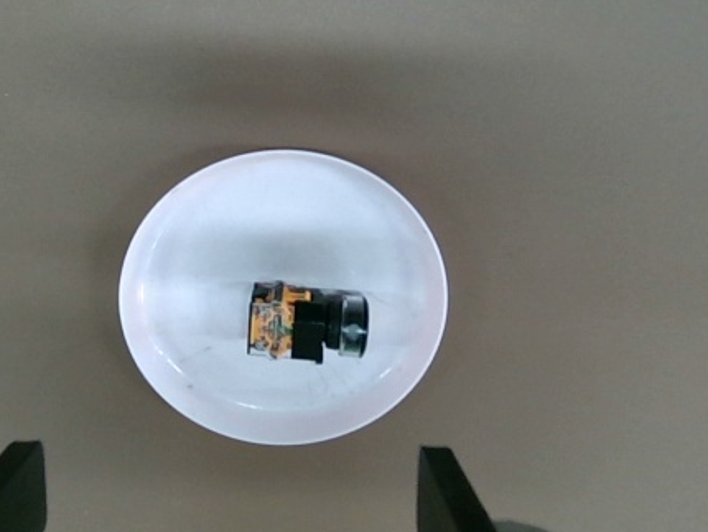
Does the hand have to go higher or lower in its camera image to point at the small pinkish-white plate located at (193, 261)?
up
left or right of the gripper, the orange switch located at (305, 325)?
right
Question for the scene: gripper goes 9.9 cm ahead in its facing direction — is the small pinkish-white plate located at (193, 261) still beyond it? Write 1 for yes and 0 for no.
1
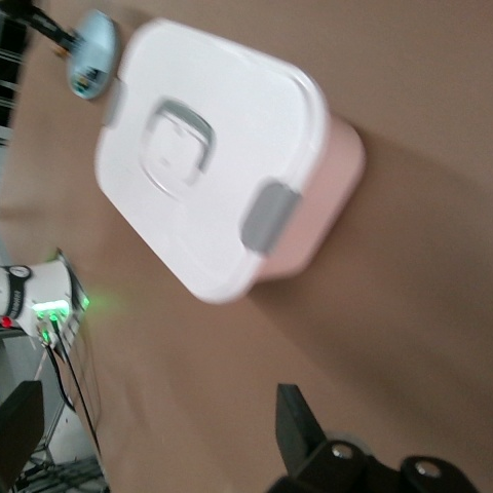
Does the hand have to go higher or lower in its camera image to point at the box located at (207, 154)?
up
left or right of the gripper, the box located at (207, 154)?
right
Question for the scene: gripper goes 40 cm ahead in its facing direction — is the box located at (207, 154) still beyond it? Write 1 for yes and 0 for no.
0
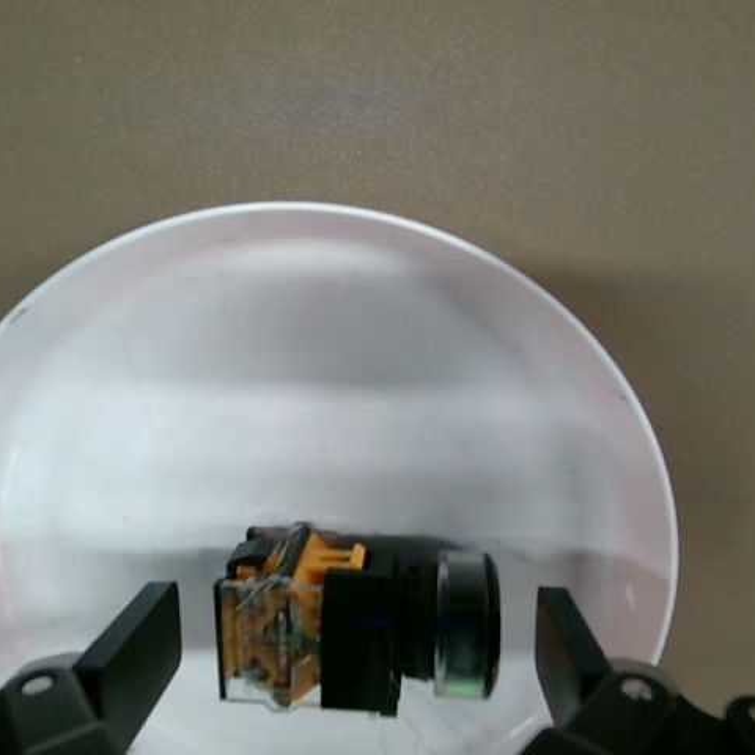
left or right of the gripper, the orange switch located at (313, 622)?
left
